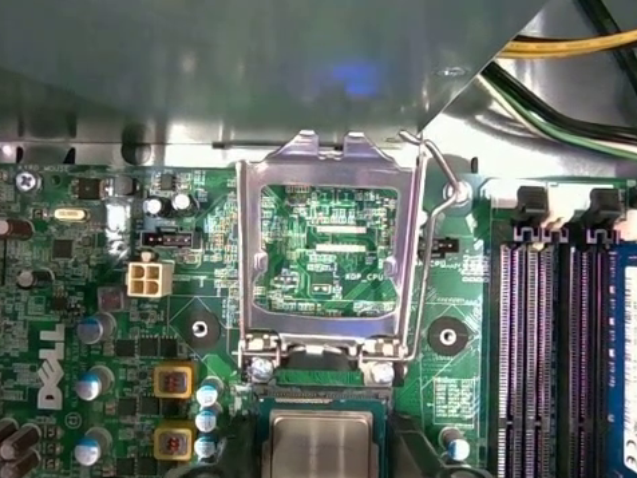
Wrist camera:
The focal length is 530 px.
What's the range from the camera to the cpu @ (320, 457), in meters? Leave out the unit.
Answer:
0.155
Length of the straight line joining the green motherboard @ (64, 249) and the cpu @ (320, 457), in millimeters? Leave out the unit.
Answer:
100
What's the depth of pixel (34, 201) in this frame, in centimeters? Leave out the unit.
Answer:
16.2
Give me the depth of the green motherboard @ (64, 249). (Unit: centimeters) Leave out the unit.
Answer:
16.1
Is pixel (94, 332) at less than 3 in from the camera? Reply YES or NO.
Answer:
NO
